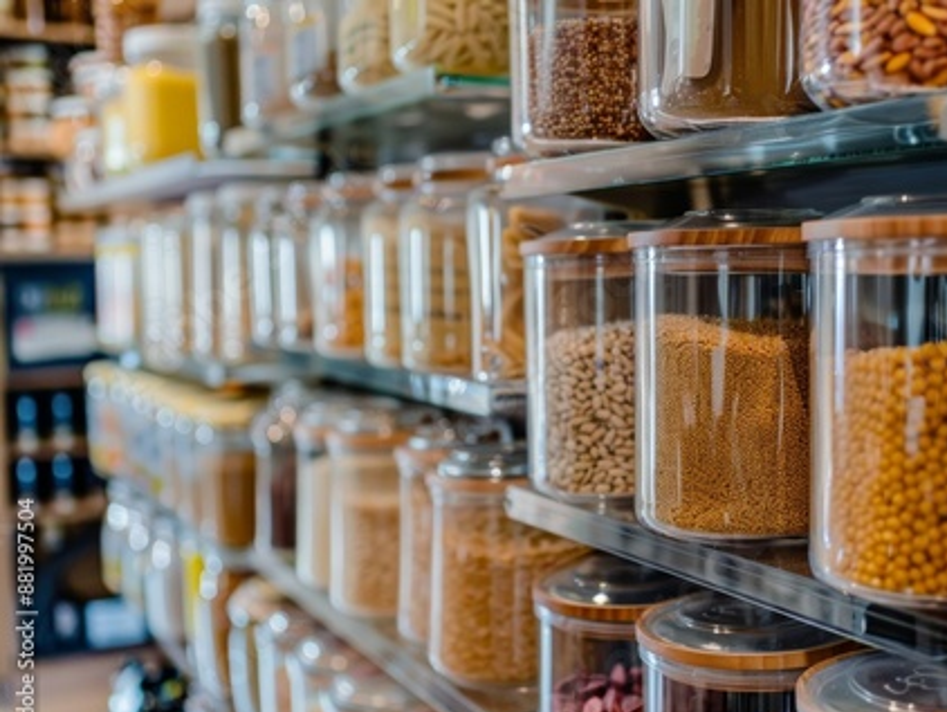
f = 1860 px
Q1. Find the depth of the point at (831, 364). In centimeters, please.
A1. It's 92.2 centimeters away.

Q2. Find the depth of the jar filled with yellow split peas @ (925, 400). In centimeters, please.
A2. It's 86.6 centimeters away.

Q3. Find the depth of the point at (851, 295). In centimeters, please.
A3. It's 90.9 centimeters away.

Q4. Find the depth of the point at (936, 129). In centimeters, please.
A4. It's 85.7 centimeters away.

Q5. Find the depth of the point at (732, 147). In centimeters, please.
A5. It's 100.3 centimeters away.

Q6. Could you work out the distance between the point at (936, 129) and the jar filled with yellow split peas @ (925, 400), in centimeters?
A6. I get 12.6 centimeters.

